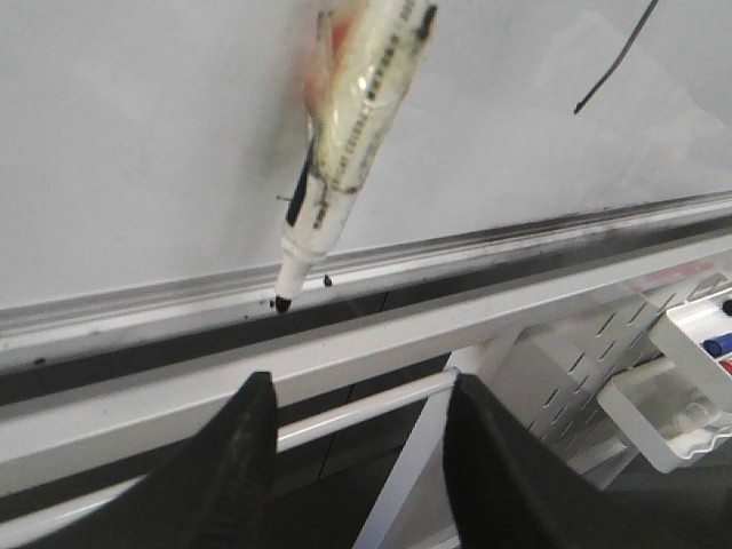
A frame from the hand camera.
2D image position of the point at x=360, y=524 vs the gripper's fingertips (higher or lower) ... lower
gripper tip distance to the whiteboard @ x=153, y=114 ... 7.7 cm
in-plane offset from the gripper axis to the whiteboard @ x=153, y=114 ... left 4.5 cm and up 5.6 cm
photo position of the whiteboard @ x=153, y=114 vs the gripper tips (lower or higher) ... higher
